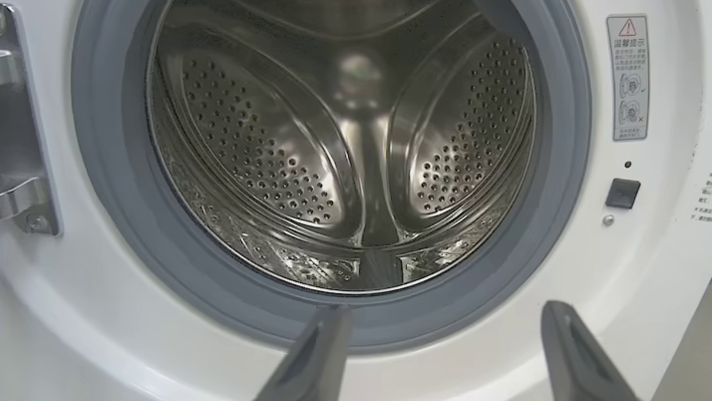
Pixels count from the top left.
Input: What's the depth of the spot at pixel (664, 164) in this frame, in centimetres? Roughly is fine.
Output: approximately 31 centimetres
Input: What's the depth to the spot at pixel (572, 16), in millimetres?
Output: approximately 292 millimetres
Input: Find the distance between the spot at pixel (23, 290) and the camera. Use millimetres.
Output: approximately 355 millimetres
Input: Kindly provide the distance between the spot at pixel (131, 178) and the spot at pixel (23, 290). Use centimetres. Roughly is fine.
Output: approximately 11 centimetres
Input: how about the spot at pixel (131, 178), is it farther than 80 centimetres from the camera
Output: nope
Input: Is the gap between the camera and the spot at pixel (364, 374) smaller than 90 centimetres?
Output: yep
